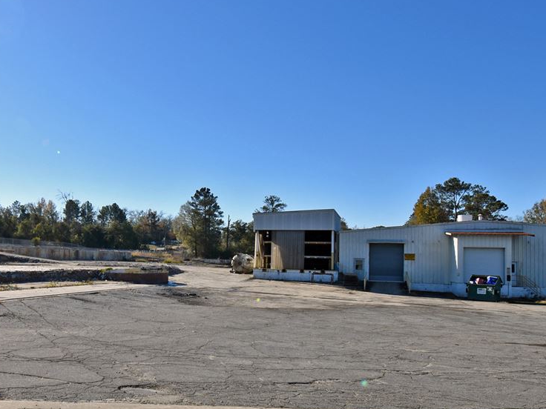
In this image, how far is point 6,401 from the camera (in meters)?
5.49

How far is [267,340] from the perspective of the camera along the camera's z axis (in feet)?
35.6

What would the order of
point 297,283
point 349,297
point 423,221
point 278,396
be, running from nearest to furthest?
1. point 278,396
2. point 349,297
3. point 297,283
4. point 423,221

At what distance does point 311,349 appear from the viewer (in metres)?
10.1

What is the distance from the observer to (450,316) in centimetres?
1881

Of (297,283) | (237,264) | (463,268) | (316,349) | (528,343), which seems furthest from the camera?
(237,264)

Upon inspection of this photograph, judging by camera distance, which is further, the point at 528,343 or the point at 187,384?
the point at 528,343

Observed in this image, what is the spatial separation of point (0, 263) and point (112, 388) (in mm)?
38922

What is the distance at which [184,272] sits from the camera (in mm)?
42663

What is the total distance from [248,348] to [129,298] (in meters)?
10.3

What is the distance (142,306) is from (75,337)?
6.55m

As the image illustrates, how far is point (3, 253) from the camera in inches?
1836

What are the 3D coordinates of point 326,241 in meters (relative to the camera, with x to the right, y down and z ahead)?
(4.77, 3.29, 41.67)

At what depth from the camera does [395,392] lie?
714cm

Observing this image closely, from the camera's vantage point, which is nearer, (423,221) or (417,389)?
(417,389)

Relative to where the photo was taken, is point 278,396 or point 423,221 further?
point 423,221

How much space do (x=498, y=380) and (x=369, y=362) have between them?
2180 millimetres

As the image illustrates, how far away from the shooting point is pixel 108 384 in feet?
21.7

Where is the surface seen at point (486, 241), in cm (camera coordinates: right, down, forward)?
(1379, 243, 3081)

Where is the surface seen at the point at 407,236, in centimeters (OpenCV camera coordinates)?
(975, 234, 3417)

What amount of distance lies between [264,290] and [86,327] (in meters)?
18.5

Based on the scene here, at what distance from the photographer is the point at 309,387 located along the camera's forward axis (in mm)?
7104

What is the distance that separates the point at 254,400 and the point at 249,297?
17.4 meters
